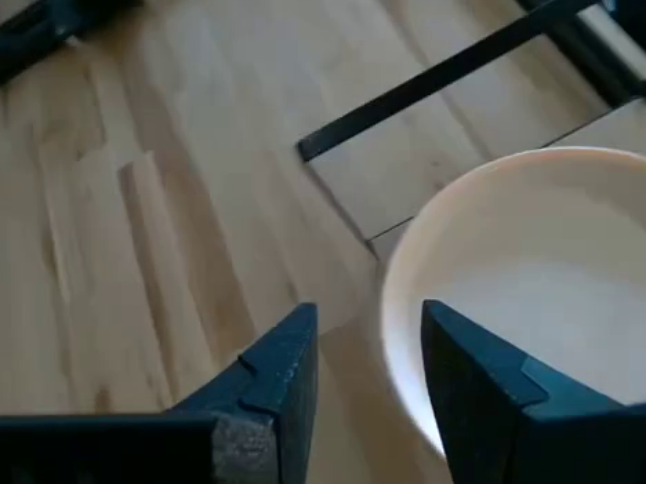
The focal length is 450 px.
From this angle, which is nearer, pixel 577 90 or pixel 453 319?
pixel 453 319

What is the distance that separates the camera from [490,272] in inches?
10.51

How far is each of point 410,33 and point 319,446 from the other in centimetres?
36.1

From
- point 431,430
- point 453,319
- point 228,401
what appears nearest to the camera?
point 228,401

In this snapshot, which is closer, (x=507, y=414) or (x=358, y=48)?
(x=507, y=414)

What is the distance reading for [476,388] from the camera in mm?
73

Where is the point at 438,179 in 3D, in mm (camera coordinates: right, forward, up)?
(93, 358, 50)

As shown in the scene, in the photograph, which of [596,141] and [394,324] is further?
[596,141]

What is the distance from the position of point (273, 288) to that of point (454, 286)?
16.0 centimetres

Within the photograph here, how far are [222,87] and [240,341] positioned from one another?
26.0cm

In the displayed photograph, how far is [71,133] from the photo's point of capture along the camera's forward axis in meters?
0.508

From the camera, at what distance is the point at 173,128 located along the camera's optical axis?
1.517 feet

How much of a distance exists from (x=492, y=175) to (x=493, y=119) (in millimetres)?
119

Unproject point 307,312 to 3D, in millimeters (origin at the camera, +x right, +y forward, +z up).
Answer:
(-3, 96, -15)

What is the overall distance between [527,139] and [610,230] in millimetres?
123

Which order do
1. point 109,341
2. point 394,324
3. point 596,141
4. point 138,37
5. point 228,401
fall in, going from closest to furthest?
1. point 228,401
2. point 394,324
3. point 596,141
4. point 109,341
5. point 138,37

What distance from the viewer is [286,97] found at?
43.1 centimetres

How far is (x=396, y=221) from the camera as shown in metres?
0.359

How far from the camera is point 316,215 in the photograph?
0.382 meters

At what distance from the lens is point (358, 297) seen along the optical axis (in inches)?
13.73

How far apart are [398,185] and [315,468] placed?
0.738ft

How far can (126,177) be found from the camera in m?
0.462

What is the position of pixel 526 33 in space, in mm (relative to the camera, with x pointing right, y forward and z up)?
(80, 174, 82)
